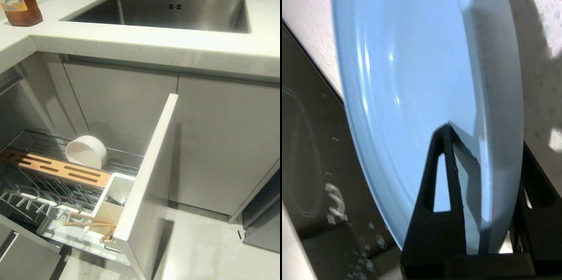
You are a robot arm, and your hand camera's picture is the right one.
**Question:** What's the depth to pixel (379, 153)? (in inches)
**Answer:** about 9.1 inches

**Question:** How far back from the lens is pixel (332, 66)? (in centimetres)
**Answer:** about 31.8 centimetres

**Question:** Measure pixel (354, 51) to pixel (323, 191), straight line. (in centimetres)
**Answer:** about 25.2 centimetres

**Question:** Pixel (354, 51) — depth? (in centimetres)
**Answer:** about 22.9 centimetres

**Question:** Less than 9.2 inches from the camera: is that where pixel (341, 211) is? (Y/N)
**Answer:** N

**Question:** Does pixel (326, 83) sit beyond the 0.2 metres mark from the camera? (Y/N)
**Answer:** Y

